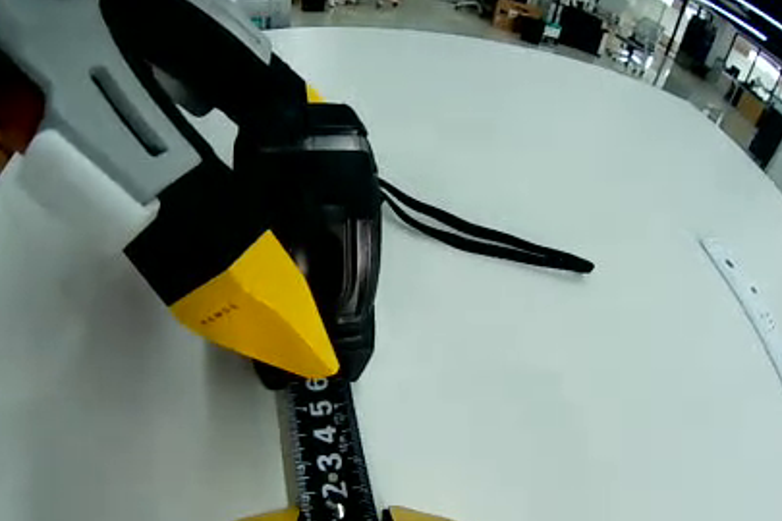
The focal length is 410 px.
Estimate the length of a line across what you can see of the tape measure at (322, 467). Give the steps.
Physical size ≈ 2.3 cm
Opposite edges: (294, 473), (364, 460)
Size in pixels = √((364 - 294)² + (473 - 460)²) = 71 px
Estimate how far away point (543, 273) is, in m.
0.20
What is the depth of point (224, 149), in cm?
24.7
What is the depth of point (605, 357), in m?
0.17
